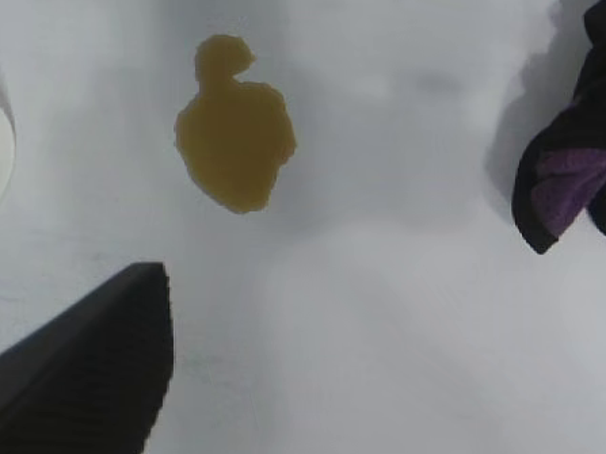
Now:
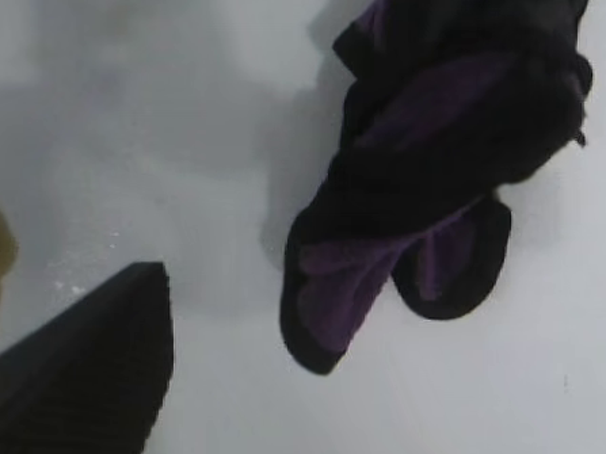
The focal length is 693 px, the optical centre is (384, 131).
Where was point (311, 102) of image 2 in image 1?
[539, 64]
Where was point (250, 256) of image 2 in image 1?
[471, 175]
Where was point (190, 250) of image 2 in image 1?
[426, 164]
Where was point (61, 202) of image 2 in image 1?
[335, 116]
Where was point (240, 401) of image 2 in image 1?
[446, 286]
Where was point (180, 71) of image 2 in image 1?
[442, 30]
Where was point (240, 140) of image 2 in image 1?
[479, 86]
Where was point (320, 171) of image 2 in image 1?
[538, 118]
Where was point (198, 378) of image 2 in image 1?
[416, 263]
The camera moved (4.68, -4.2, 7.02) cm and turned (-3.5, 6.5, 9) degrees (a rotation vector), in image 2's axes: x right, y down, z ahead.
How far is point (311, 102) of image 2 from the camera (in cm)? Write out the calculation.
Match in image 1: (539, 64)
Lens distortion: small
Corrected for the turn = (539, 64) rotated by (3.5, -6.5, -9) degrees = (444, 5)
Shift in x = 444 - 311 = 133 px
Pixels from centre = 444 - 384 = 60 px
Depth = (focal length × move right - pixels from centre × move ahead) / shift = (693 × 4.68 - 60 × 7.02) / 133 = (3243.24 - 421.2) / 133 = 2822.04 / 133 = 21.2 cm
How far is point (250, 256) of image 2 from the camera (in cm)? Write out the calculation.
Match in image 1: (471, 175)
Lens distortion: small
Corrected for the turn = (471, 175) rotated by (3.5, -6.5, -9) degrees = (395, 125)
Shift in x = 395 - 250 = 145 px
Pixels from centre = 395 - 384 = 11 px
Depth = (focal length × move right - pixels from centre × move ahead) / shift = (693 × 4.68 - 11 × 7.02) / 145 = (3243.24 - 77.22) / 145 = 3166.02 / 145 = 21.8 cm
